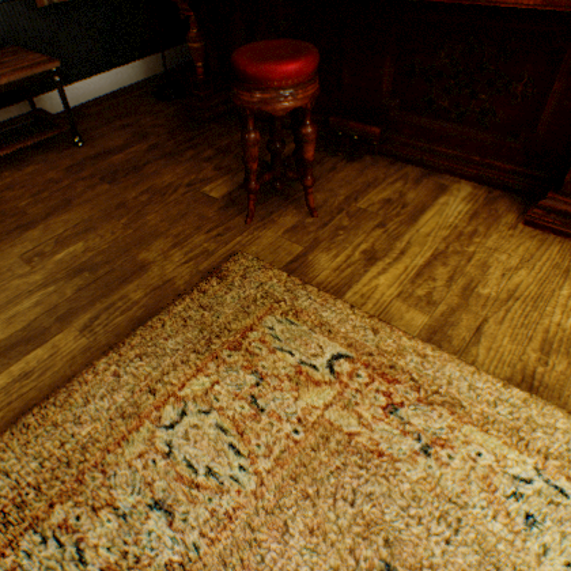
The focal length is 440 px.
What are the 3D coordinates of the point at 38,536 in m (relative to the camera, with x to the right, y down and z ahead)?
(-0.65, 0.66, 1.10)

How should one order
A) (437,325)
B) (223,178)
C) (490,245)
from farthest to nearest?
(223,178), (490,245), (437,325)

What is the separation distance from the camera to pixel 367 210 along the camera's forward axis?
2.24 meters

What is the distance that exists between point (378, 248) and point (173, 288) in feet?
3.07

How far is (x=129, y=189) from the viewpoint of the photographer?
7.97 ft

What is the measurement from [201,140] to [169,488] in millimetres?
2285

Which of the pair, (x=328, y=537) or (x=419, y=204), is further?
(x=419, y=204)

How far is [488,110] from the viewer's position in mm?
2220

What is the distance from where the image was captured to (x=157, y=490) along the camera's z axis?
1.20m

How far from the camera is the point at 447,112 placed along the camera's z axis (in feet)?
7.66

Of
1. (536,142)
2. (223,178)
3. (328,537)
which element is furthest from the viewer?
(223,178)

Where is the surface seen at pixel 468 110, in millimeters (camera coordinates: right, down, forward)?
(908, -884, 2275)

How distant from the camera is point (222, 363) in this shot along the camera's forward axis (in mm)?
1506

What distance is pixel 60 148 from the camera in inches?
112

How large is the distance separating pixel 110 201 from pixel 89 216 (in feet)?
0.53

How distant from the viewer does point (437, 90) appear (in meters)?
2.30

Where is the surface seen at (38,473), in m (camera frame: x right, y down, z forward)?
(-0.72, 0.55, 1.21)

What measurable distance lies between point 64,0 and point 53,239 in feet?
6.70

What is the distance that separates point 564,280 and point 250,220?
53.2 inches

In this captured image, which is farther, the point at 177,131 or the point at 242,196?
the point at 177,131

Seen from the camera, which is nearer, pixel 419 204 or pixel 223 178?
pixel 419 204

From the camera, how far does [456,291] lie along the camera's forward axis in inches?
71.3

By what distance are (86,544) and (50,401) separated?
1.60ft
